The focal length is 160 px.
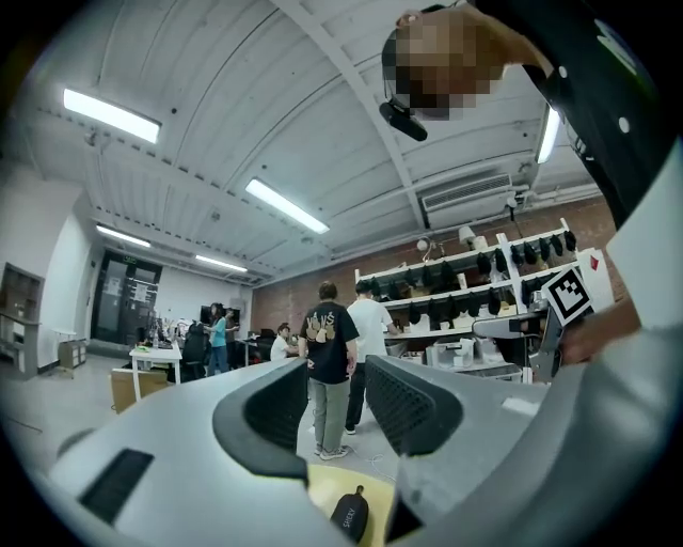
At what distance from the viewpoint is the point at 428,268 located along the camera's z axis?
1934 millimetres

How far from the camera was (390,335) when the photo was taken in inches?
80.12

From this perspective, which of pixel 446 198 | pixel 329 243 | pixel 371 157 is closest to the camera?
pixel 371 157

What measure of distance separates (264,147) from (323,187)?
89.9 cm

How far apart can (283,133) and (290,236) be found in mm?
1805

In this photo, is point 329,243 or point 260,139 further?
point 329,243

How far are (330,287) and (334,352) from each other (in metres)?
0.559

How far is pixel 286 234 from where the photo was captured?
110.81 inches

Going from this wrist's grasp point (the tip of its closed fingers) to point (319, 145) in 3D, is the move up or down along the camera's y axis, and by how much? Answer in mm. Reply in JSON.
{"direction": "up", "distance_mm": 1440}

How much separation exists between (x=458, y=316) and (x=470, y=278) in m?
0.807

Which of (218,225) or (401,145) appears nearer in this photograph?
(401,145)

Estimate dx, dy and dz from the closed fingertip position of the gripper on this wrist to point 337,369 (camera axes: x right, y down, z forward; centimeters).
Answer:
(-3.2, 67.6, 105.4)

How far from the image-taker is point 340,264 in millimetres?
3643

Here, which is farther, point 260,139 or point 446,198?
point 446,198

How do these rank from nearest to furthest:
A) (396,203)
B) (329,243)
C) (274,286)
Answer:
1. (396,203)
2. (329,243)
3. (274,286)

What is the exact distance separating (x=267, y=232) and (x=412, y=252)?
2.772 m

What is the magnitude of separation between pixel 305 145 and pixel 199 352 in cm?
310.6

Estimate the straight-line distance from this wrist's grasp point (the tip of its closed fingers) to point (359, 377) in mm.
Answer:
1721

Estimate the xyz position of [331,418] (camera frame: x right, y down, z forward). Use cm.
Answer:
(-8.0, 120.3, 110.4)

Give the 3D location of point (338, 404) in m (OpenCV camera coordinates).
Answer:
(-0.017, 1.056, 1.124)

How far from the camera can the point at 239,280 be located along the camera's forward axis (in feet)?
15.461

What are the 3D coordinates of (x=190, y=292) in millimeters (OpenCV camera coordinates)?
(-4323, 465, 3645)

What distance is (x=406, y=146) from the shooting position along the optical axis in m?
1.442

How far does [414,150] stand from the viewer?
4.823ft

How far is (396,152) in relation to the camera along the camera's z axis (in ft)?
4.533

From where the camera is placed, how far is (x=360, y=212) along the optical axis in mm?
2545

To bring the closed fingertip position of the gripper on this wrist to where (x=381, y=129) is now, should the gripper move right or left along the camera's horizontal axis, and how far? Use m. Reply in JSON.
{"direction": "right", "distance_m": 0.358}
